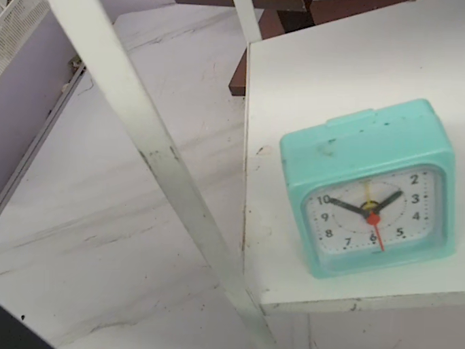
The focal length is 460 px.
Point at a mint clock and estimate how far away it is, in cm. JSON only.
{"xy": [369, 167], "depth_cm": 16.7}
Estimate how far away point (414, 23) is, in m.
0.289
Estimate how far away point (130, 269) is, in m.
0.479
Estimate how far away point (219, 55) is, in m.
0.636
